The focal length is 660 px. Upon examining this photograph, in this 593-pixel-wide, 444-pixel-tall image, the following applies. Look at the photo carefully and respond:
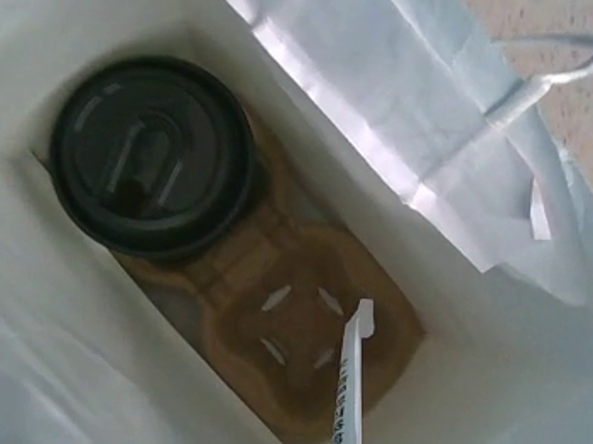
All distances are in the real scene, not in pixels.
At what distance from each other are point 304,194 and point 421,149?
0.192m

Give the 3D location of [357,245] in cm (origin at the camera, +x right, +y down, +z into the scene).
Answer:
(3.5, 1.4, 37.2)

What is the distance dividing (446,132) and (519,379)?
0.099 m

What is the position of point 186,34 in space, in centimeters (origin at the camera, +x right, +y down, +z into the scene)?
(-5.3, -9.1, 33.4)

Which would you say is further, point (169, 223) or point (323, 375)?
point (323, 375)

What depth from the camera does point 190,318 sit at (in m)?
0.362

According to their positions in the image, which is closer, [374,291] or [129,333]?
[129,333]

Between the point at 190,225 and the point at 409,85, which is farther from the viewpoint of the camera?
the point at 190,225

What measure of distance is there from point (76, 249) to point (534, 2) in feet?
1.073

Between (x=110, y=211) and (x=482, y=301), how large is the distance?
0.154m

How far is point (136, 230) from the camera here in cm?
27.7

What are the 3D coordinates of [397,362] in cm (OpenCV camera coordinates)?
(5.9, 8.1, 37.3)

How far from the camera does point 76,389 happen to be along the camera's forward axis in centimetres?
21.1

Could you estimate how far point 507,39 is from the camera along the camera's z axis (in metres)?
0.429

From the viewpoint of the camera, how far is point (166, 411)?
26.6 centimetres

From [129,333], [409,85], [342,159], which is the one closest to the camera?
[409,85]

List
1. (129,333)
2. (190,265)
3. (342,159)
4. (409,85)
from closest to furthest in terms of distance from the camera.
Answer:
(409,85) < (342,159) < (129,333) < (190,265)

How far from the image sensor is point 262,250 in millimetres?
369

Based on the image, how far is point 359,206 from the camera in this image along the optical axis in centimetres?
32.2

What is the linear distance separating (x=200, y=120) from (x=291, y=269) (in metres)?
0.121

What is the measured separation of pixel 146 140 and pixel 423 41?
0.151m

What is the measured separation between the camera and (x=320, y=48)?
189 millimetres

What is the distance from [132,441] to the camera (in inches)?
8.31
